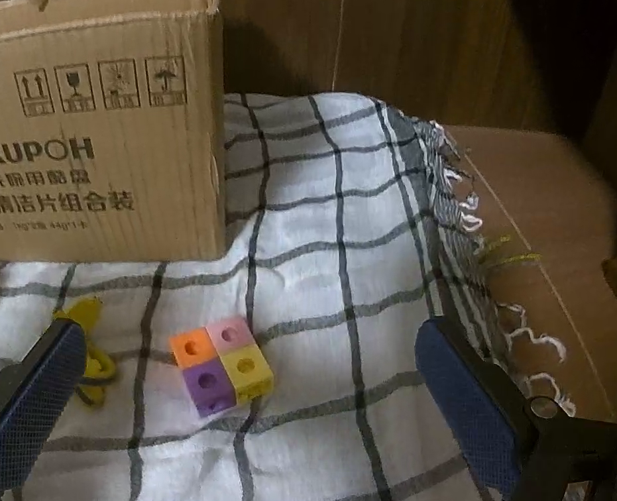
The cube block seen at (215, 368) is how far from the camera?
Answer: About 18.4 cm.
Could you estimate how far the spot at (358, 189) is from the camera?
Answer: About 30.3 cm.
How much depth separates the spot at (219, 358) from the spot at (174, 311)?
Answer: About 2.9 cm.
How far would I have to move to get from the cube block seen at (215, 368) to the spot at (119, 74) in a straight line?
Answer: About 14.1 cm.
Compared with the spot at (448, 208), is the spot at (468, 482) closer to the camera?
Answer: Yes.
